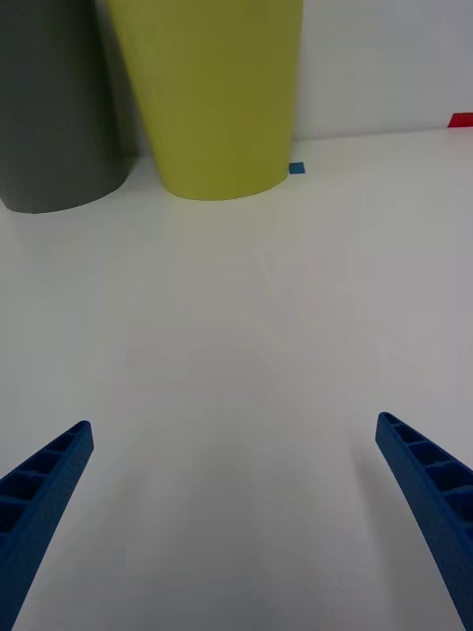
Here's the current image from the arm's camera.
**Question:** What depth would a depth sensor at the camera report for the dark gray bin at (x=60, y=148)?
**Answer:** Looks like 402 millimeters.

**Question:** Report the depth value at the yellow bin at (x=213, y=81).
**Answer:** Somewhere near 345 millimeters.

